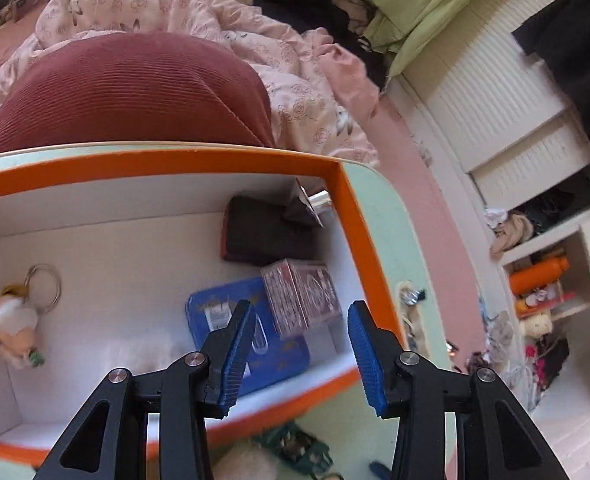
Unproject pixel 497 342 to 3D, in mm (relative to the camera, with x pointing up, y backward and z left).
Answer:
(-326, -634, -659)

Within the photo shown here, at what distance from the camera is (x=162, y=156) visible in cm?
12.0

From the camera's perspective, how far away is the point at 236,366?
0.254 feet

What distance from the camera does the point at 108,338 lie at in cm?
12.3

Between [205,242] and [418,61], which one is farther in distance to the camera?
[418,61]

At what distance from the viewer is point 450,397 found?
0.059 meters

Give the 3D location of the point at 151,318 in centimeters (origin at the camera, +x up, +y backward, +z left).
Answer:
(-4.7, -14.3, 8.9)

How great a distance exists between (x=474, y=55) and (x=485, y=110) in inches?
8.21

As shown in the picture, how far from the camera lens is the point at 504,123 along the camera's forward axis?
593mm

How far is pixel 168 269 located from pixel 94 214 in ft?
0.210

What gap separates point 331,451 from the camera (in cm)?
16.5

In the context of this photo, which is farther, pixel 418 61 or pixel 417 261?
pixel 418 61

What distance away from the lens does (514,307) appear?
2.131 feet

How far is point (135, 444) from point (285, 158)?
6.09 inches

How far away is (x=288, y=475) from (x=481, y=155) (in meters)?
0.960

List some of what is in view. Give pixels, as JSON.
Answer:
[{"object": "orange box", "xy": [361, 253]}]

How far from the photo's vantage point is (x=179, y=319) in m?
0.150

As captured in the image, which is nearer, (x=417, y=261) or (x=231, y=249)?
(x=231, y=249)
